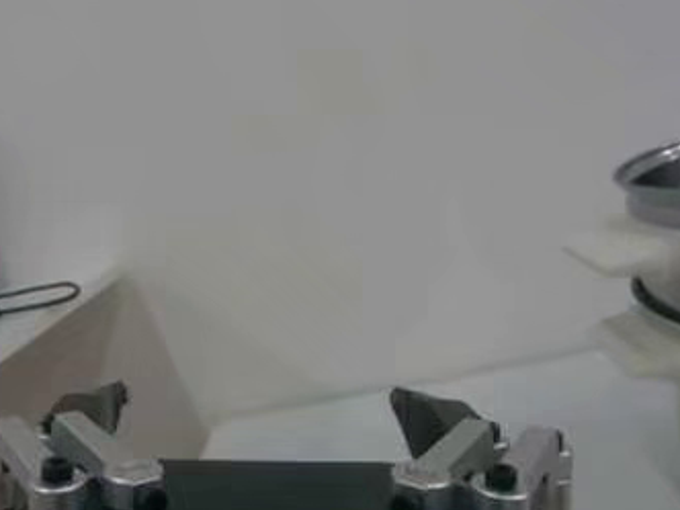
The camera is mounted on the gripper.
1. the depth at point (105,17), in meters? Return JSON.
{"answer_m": 0.708}
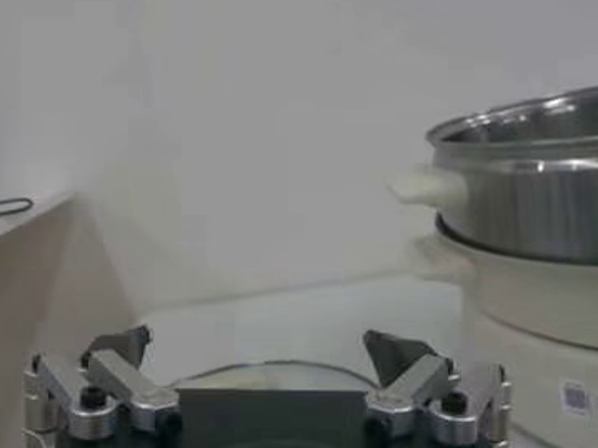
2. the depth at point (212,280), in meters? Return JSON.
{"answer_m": 0.794}
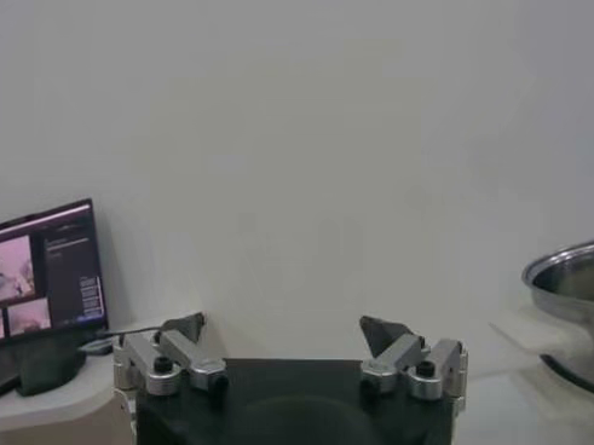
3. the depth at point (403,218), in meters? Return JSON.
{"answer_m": 0.680}
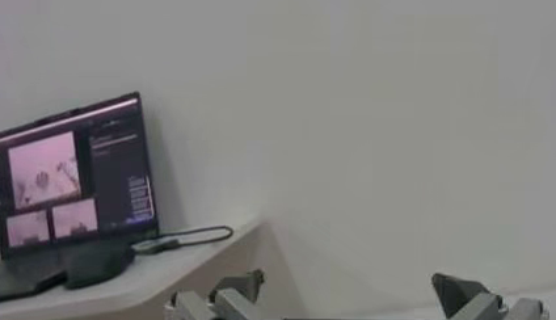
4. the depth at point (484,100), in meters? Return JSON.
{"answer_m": 0.628}
